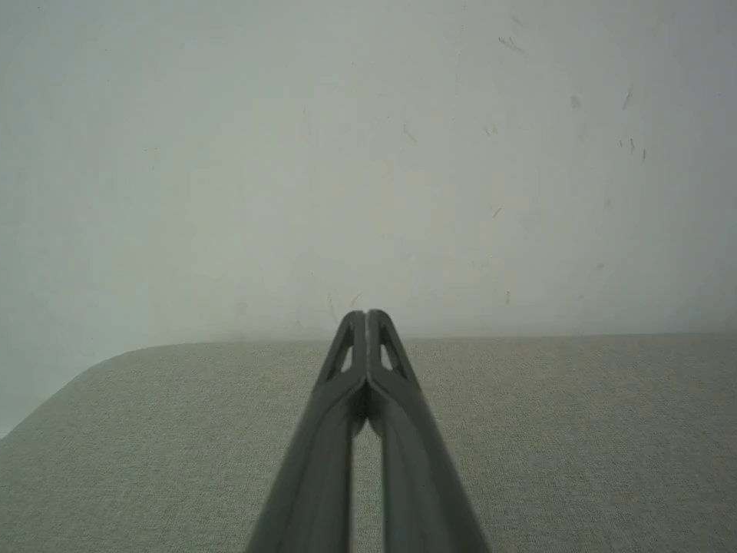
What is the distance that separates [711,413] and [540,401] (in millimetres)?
118

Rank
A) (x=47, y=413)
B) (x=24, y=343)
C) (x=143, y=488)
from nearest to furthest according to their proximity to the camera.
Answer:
(x=143, y=488) → (x=47, y=413) → (x=24, y=343)

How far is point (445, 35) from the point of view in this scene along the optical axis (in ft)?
1.33

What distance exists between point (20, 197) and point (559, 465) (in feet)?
2.29

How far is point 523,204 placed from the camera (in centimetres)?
49.6

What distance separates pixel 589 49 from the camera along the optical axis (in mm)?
405

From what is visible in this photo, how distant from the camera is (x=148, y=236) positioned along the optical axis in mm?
532

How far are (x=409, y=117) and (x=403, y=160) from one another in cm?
5.1

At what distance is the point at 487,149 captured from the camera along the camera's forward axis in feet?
1.52

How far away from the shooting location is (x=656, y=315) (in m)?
0.57

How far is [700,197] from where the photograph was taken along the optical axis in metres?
0.48

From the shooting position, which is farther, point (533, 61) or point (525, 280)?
point (525, 280)

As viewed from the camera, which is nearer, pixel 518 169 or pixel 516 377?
pixel 516 377

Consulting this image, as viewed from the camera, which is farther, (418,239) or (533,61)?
(418,239)

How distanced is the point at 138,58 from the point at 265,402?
41.3cm

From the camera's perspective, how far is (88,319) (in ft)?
1.97

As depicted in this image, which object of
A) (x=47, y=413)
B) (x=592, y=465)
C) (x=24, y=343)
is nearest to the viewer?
(x=592, y=465)

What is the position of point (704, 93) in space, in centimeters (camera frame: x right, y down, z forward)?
(40.7, -22.2, 41.9)

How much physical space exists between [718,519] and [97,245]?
700 mm

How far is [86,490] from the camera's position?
29.2 centimetres

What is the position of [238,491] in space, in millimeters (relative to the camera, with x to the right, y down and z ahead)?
(-91, 151, 269)

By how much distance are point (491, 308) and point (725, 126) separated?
0.38m

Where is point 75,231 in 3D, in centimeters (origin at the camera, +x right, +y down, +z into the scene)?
(-41.2, -6.3, 53.1)
